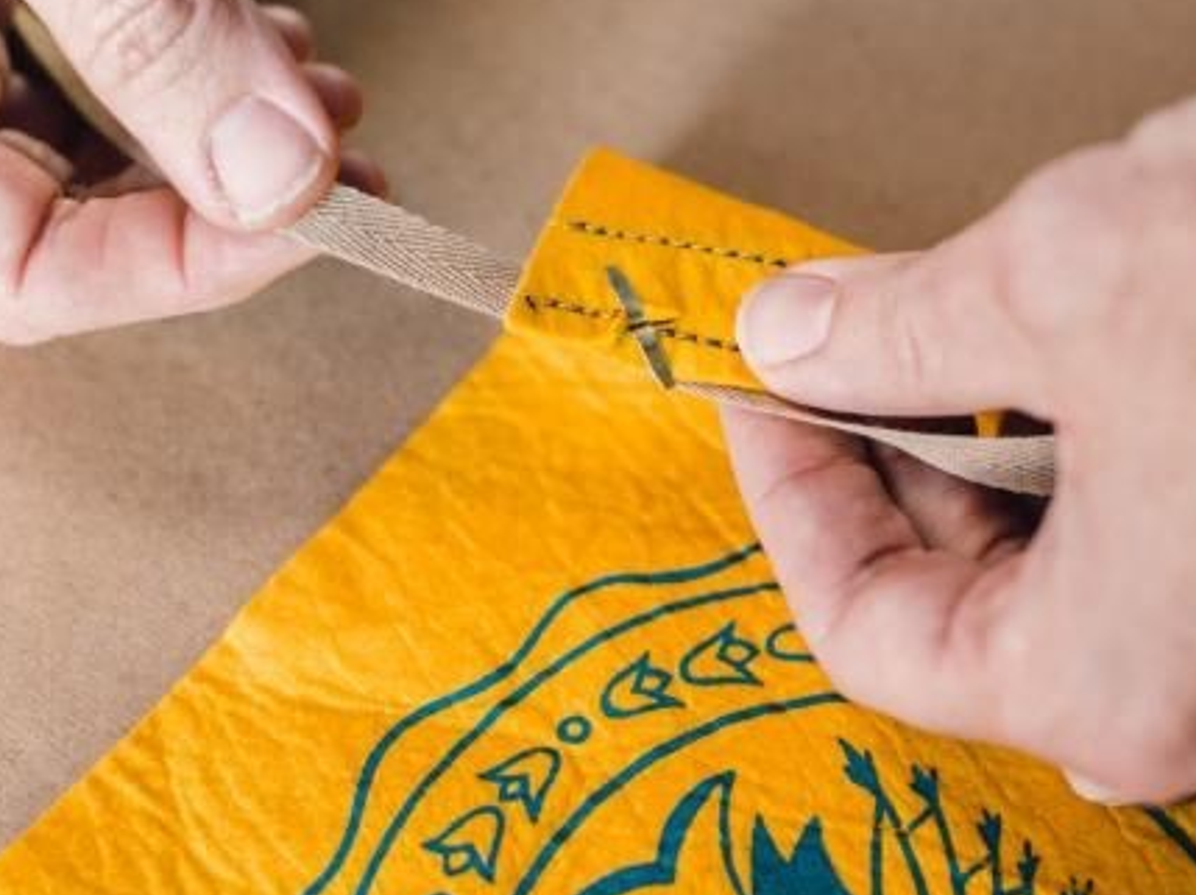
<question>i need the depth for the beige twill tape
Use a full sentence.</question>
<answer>In this image, the depth of the beige twill tape is roughly 34.8 centimeters.</answer>
